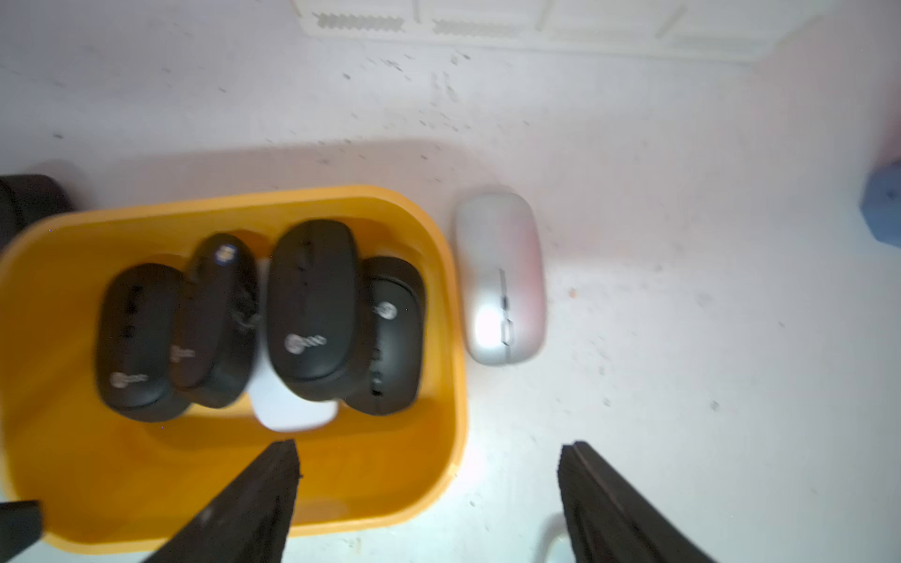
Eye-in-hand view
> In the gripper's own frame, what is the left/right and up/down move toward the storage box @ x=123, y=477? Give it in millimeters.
It's 192 millimeters left and 99 millimeters down in the gripper's frame.
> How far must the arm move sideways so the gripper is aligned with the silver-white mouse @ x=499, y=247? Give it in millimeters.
Probably 40 millimeters right.
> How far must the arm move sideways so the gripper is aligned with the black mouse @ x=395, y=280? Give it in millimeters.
Probably 27 millimeters left.
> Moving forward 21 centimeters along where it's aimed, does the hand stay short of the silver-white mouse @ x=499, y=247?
Nope
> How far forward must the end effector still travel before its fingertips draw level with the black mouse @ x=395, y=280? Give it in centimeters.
11.7 centimeters from the fingertips.
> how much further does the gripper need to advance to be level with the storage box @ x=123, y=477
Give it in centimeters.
Something like 5.8 centimeters.
